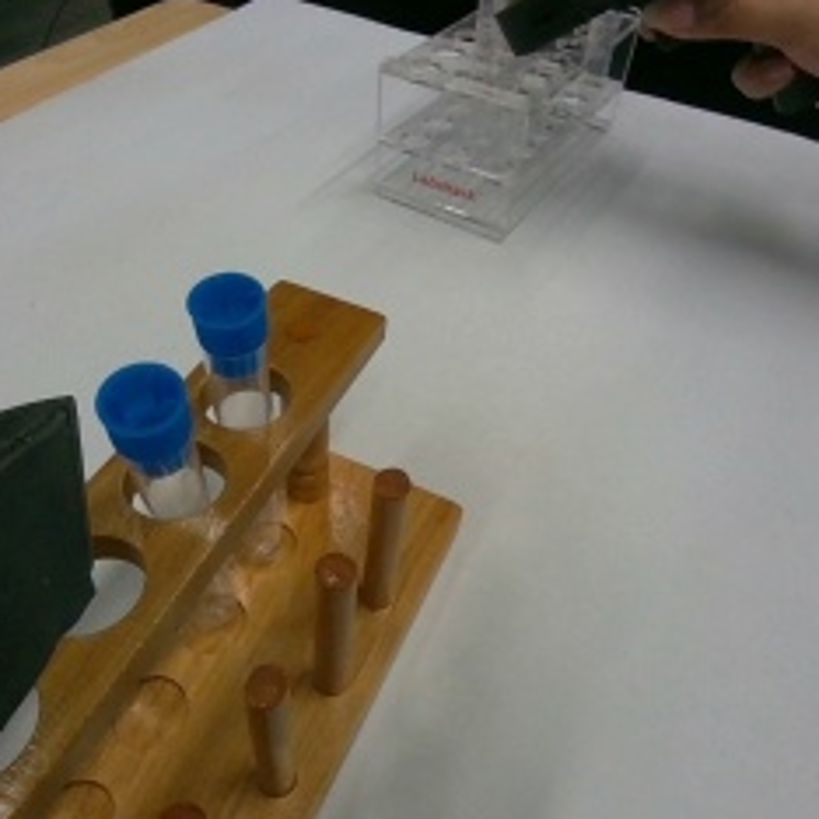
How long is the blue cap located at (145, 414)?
About 21 mm.
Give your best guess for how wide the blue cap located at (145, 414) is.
About 14 mm.
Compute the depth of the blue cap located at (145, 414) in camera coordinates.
About 136 mm.
